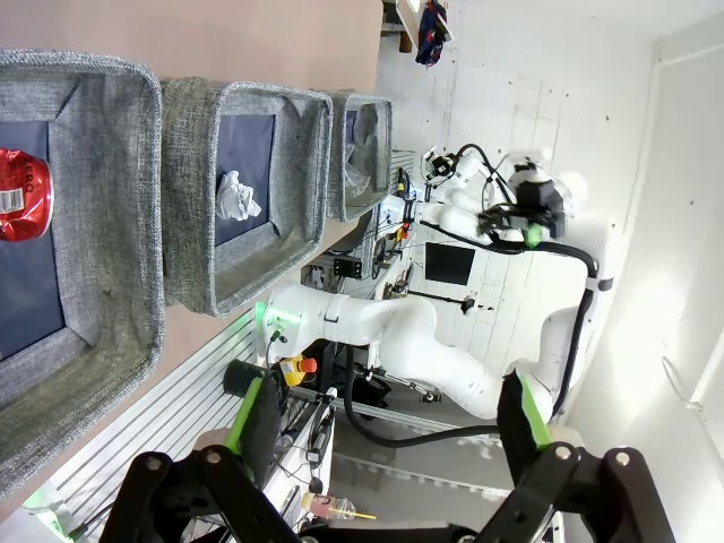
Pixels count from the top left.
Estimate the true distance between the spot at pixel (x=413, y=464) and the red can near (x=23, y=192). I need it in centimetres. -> 378.4 centimetres
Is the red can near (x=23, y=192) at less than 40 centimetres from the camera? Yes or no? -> Yes
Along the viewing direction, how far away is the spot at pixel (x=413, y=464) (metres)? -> 3.467 metres
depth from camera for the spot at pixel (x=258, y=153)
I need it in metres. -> 0.512 metres
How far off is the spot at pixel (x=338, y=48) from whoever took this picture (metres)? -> 0.692 metres
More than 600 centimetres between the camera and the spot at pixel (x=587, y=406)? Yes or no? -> No
